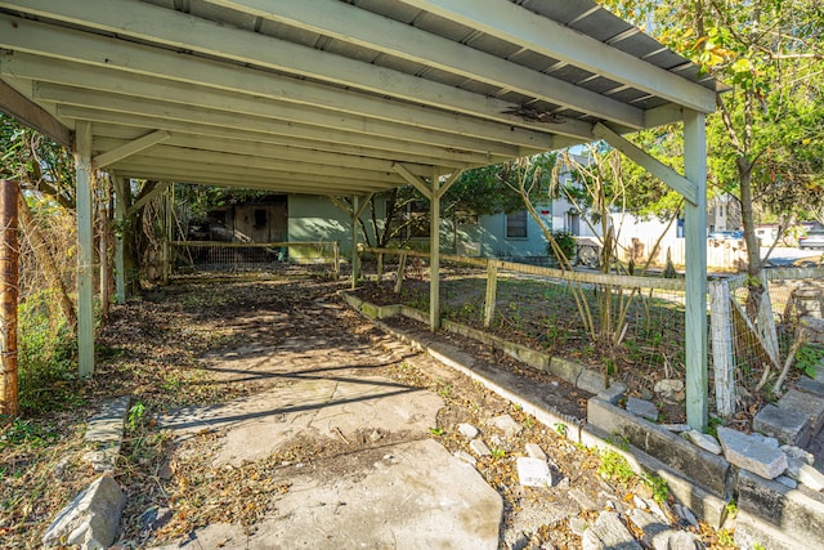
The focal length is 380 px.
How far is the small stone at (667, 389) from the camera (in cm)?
306.2
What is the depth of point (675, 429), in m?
2.578
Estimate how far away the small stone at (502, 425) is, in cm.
301.2
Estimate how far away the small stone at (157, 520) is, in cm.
200.2
